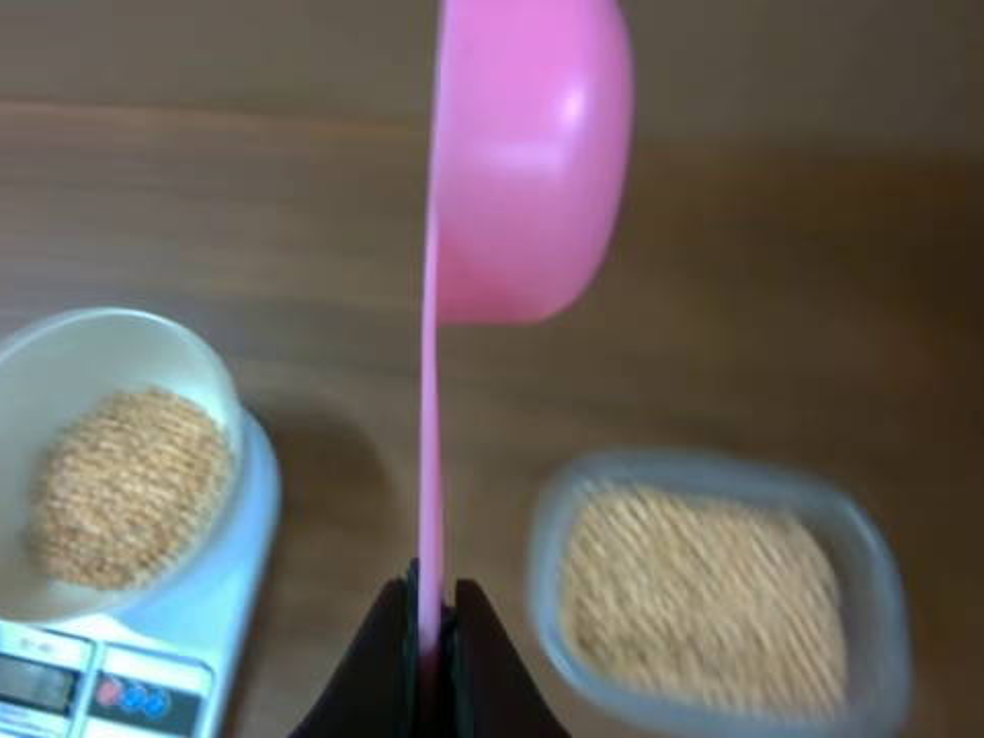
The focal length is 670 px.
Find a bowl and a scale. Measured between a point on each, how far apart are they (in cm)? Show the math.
Bowl: pixel (689, 472), depth: about 33.3 cm
Scale: pixel (124, 675), depth: about 36.5 cm
Gap in the image plane: about 32.2 cm
Depth gap = 36.5 - 33.3 = 3.2 cm
Distance = sqrt(gap in the image plane^2 + depth gap^2) = sqrt(32.2^2 + 3.2^2) = 32.4 cm
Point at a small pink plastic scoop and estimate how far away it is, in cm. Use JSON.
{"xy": [534, 54], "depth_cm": 10.8}
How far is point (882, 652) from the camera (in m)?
0.291
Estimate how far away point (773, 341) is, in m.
0.434
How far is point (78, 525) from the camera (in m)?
0.365
